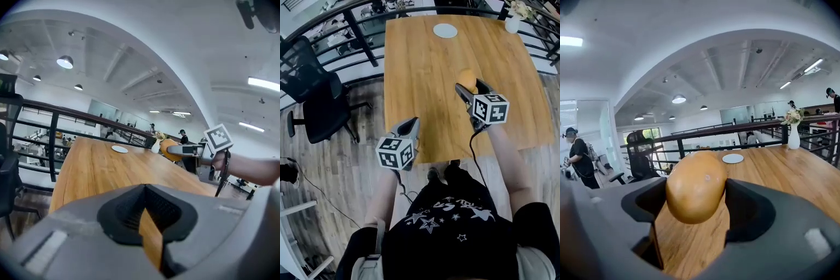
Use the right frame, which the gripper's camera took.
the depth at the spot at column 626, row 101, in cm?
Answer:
~158.1 cm
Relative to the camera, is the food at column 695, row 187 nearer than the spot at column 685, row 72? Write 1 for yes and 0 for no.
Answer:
1
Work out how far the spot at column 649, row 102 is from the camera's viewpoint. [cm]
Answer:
~458.1 cm
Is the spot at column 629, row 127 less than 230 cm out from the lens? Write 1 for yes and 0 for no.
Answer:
0
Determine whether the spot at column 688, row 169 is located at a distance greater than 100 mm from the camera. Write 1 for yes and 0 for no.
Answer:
0
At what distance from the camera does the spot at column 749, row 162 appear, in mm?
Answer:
~489 mm
